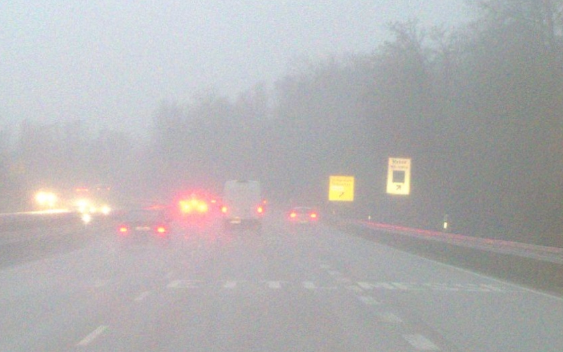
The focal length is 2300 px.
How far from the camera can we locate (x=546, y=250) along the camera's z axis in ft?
140

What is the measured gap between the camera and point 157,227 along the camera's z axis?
244 ft

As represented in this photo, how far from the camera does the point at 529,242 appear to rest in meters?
42.9

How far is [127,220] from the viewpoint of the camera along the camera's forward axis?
246ft

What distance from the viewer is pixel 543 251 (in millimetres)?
42714

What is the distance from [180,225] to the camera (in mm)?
74555
